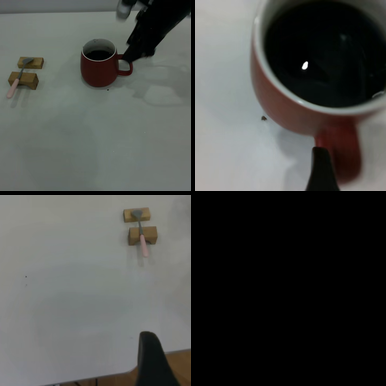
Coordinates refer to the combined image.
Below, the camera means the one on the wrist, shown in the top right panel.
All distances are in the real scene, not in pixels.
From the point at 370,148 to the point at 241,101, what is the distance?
0.123 meters

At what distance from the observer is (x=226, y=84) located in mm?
216

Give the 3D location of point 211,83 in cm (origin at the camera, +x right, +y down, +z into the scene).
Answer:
(-7.1, -1.1, 21.5)

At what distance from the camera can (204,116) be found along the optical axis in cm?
21.1

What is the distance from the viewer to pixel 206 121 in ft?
0.690

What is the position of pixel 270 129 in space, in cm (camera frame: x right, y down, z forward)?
(-1.8, 3.0, 21.4)

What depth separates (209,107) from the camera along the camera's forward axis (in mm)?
212

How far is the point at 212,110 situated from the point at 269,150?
0.061m

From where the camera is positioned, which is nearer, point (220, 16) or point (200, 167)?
point (200, 167)

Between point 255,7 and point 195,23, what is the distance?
58mm

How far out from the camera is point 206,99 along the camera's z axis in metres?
0.213

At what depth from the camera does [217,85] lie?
0.215 meters

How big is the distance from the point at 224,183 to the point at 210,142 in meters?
0.037

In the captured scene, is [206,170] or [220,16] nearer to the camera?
[206,170]

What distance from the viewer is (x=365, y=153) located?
8.63 inches

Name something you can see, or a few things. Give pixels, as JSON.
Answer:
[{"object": "handle", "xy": [343, 159]}, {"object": "coffee", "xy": [325, 51]}]

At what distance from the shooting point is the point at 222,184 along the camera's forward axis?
20.5 centimetres
